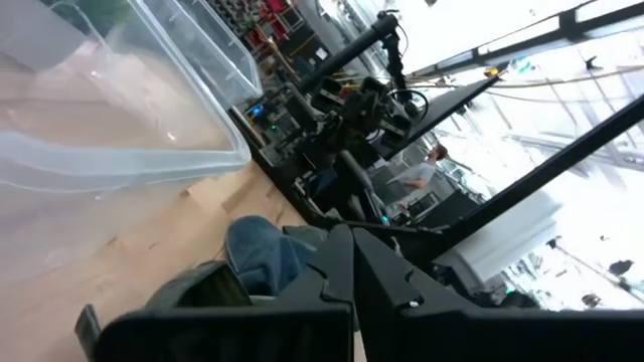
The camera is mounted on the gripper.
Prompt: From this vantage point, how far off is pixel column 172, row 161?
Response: 15.0 cm

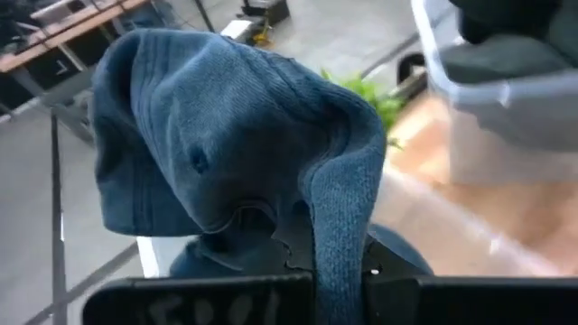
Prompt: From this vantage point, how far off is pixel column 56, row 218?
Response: 202.3 cm

